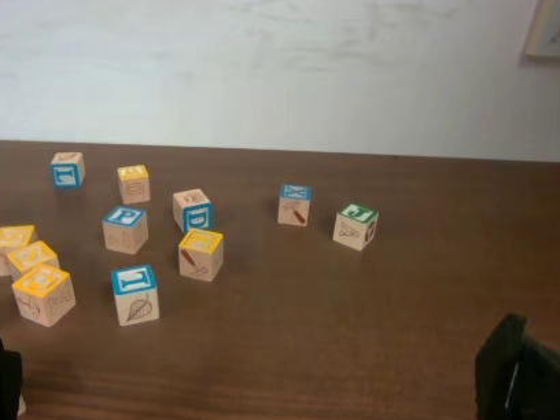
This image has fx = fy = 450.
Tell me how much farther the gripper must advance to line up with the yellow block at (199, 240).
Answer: 25.6 centimeters
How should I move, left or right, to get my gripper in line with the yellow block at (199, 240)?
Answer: left
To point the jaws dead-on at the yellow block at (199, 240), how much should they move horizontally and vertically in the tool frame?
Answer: 2.3 centimeters left / 11.6 centimeters down
